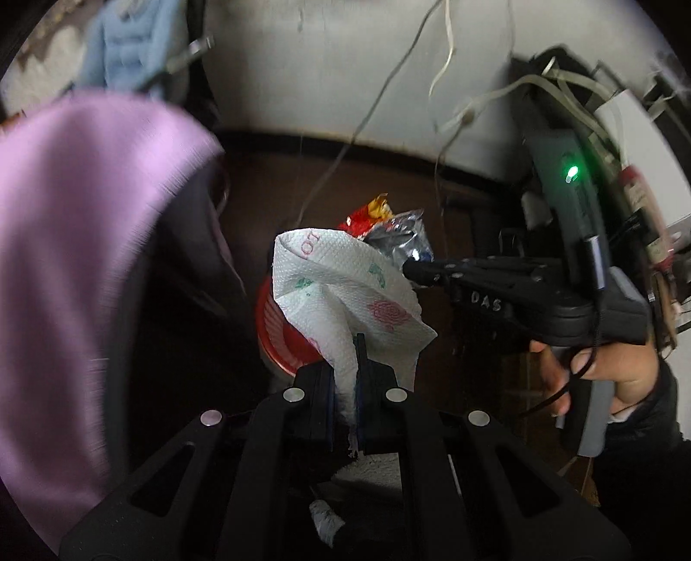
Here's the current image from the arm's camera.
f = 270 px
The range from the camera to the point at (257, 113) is 80.8 cm.
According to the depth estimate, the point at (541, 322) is 8.9 cm from the camera.
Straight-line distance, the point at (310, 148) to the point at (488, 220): 80.1 cm.
